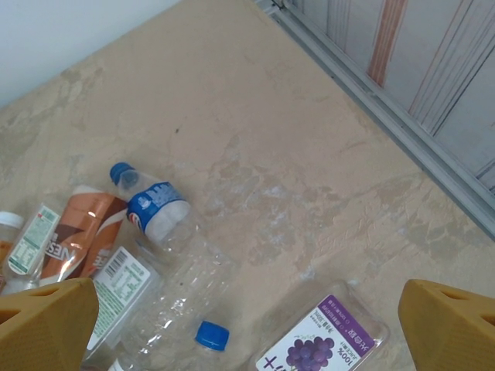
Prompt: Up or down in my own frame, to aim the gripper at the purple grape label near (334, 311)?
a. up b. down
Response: b

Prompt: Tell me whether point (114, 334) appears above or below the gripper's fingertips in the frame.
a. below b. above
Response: a

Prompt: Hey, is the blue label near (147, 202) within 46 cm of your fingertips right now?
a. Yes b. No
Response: a

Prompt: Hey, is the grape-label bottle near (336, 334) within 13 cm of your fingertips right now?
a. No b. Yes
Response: a

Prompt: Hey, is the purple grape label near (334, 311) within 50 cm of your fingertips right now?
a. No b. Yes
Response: b

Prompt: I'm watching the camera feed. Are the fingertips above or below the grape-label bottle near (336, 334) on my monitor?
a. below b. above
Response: b

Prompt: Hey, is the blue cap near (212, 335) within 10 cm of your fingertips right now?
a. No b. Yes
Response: a

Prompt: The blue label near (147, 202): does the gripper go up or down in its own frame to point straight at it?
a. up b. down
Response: b

